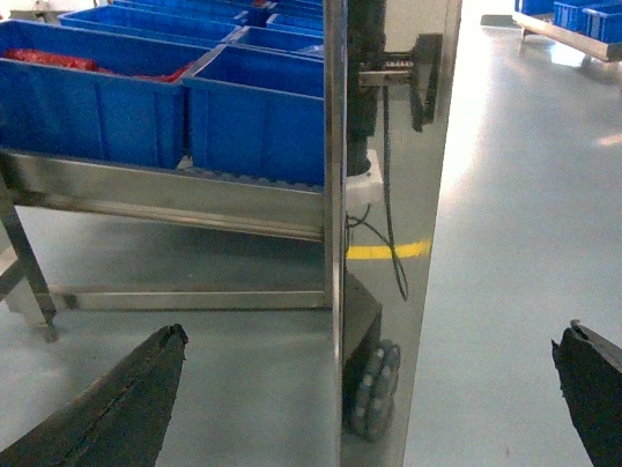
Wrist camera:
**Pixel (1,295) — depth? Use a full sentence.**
The camera is separated from pixel (1,295) by 761 mm.

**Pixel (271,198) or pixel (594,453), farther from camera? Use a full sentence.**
Checking pixel (271,198) against pixel (594,453), the farther from the camera turns out to be pixel (271,198).

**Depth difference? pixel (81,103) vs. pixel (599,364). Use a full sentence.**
Along the depth axis, pixel (81,103) lies beyond pixel (599,364) by 737 mm.

